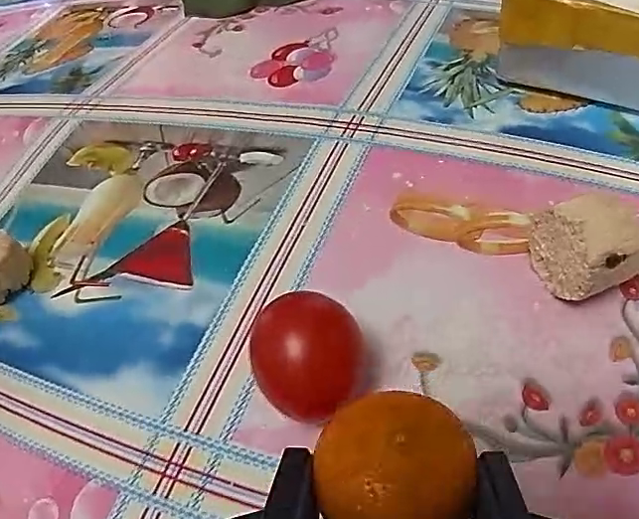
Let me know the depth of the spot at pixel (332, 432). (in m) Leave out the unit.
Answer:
0.114
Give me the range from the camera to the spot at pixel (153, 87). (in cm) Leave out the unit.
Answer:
29.5
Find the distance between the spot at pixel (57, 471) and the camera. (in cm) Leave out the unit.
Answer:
15.5
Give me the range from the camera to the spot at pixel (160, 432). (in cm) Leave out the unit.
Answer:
16.1
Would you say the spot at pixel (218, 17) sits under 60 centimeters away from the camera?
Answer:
yes
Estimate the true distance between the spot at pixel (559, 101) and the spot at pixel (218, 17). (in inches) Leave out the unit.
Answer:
8.3
